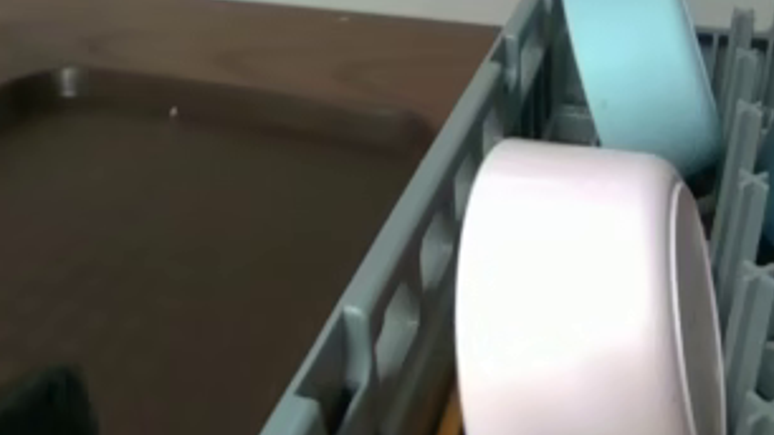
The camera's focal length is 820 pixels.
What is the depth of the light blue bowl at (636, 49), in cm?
33.8
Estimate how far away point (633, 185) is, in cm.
21.2
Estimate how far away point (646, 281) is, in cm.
19.2
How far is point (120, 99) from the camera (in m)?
0.527
